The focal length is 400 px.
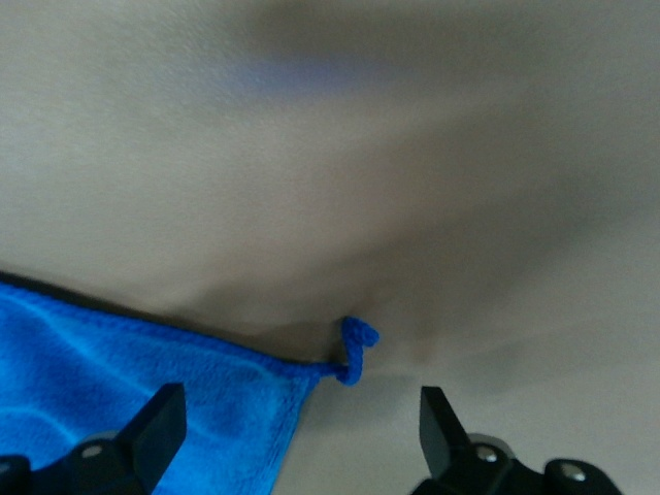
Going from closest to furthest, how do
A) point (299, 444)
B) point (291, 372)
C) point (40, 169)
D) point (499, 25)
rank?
point (499, 25) < point (40, 169) < point (291, 372) < point (299, 444)

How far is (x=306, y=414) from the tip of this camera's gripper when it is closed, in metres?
0.011

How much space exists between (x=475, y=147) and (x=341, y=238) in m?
0.048

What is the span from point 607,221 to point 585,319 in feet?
0.122

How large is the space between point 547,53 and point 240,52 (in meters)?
0.078

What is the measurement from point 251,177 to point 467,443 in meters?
0.098

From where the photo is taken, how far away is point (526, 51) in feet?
0.325

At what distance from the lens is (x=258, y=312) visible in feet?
0.472

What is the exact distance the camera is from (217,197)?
123mm

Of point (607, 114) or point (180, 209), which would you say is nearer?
point (607, 114)

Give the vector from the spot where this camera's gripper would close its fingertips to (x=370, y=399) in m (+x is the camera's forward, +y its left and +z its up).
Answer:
(-0.002, -0.026, -0.001)

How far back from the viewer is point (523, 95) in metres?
0.104

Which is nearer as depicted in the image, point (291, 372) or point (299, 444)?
point (291, 372)

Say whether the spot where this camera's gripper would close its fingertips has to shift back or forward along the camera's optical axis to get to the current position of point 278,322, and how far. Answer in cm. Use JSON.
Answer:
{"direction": "back", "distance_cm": 1.8}

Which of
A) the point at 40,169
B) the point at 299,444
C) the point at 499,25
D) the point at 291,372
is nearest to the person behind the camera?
the point at 499,25

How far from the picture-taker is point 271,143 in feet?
0.375

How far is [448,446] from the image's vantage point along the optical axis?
113mm

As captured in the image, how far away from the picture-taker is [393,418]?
16.6 centimetres

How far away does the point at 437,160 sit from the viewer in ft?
0.373

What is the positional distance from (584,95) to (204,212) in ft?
0.368

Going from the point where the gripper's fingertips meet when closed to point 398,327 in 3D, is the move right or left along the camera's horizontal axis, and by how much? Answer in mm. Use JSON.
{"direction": "right", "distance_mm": 34}

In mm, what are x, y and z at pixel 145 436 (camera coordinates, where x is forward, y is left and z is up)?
(117, 55, -56)

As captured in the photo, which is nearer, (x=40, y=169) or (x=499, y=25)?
(x=499, y=25)

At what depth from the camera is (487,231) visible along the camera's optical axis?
123mm

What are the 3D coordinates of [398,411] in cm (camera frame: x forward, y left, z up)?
(16.4, -2.7, -6.7)

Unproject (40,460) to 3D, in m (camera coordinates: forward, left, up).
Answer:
(0.176, 0.130, -0.094)
